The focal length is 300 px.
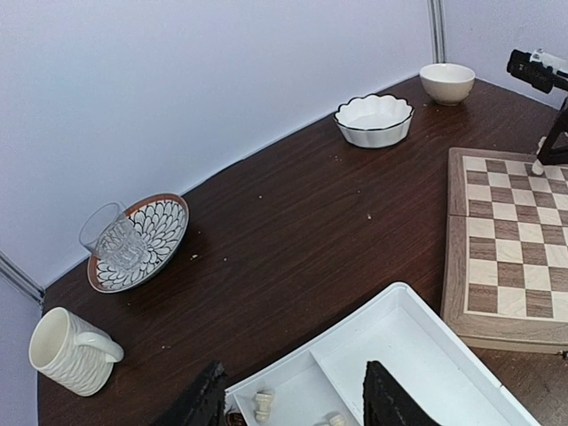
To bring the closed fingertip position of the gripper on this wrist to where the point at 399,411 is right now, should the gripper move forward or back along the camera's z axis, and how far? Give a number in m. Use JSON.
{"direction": "back", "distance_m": 0.032}

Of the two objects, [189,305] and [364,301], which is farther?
[189,305]

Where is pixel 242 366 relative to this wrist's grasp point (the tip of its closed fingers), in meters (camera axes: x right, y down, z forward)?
(-0.053, 0.098, 0.190)

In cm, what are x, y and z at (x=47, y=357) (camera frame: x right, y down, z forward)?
(-31.4, 17.4, 26.7)

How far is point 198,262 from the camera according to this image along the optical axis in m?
0.41

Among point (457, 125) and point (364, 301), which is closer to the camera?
point (364, 301)

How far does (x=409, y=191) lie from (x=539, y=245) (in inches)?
7.52

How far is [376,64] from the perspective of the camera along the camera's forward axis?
62.7 centimetres

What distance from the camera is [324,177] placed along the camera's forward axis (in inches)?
18.19

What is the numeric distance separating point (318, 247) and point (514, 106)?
51.8 centimetres

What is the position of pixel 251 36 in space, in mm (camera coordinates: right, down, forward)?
(-75, -343, 477)

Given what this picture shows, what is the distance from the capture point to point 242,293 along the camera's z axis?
0.35 m

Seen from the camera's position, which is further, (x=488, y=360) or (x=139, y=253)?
(x=139, y=253)

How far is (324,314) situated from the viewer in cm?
30.3

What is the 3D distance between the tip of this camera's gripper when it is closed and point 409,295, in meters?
0.19

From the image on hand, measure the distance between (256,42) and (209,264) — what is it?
407 mm

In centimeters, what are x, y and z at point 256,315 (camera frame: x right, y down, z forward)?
(-4.0, 10.6, 32.4)

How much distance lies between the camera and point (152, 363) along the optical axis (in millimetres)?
309

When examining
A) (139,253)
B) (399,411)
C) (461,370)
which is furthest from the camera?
(139,253)

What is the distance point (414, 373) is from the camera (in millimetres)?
229

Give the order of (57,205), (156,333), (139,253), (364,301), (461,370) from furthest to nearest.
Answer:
1. (57,205)
2. (139,253)
3. (156,333)
4. (364,301)
5. (461,370)

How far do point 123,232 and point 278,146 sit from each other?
32.6 centimetres

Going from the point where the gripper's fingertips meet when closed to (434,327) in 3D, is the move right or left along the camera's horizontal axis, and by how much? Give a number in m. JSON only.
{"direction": "right", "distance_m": 0.122}

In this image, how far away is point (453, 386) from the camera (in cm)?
20.9

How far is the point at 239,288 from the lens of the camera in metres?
0.36

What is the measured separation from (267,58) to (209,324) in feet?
1.56

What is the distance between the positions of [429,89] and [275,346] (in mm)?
531
